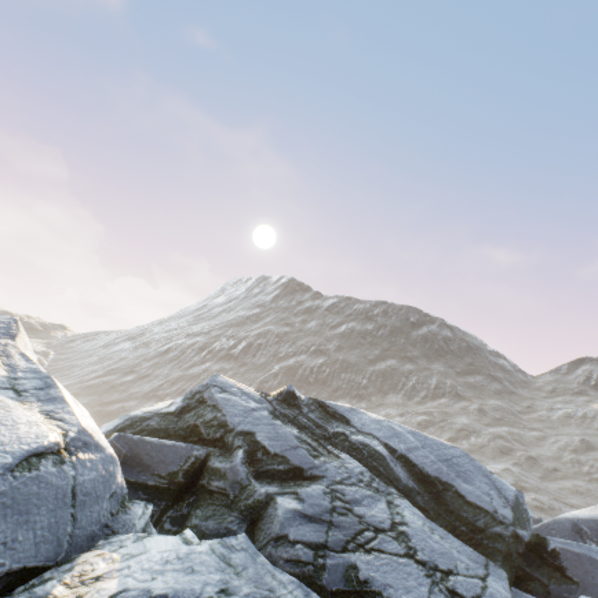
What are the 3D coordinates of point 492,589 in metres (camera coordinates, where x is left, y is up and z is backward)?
(-4.58, -6.89, -9.34)

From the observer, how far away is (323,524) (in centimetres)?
1004

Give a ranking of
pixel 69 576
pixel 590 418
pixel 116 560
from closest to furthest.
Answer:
pixel 69 576
pixel 116 560
pixel 590 418

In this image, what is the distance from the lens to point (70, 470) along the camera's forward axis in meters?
7.69

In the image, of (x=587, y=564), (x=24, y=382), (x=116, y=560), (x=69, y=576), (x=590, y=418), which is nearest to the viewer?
(x=69, y=576)

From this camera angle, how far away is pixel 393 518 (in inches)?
429

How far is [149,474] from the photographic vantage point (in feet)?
40.2

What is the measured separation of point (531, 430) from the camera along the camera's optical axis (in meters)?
66.7

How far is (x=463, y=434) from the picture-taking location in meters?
59.3

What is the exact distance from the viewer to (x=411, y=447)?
49.0 feet

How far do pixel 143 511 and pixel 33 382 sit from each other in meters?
3.88

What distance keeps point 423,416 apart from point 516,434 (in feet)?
45.5

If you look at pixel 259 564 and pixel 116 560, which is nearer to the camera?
pixel 116 560

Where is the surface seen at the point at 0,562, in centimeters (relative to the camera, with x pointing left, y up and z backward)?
(405, -364, -583)

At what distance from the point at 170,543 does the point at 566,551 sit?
11.9 m

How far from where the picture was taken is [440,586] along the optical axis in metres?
9.07

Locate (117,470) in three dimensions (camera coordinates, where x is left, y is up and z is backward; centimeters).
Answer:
(372, -363, -896)

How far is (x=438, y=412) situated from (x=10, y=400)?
68.6 m

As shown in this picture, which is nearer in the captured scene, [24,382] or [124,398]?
[24,382]

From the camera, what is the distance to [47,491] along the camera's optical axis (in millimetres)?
7047

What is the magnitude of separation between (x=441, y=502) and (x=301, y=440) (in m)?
5.04

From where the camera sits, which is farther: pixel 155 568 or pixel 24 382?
pixel 24 382

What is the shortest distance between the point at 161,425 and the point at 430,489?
941 cm
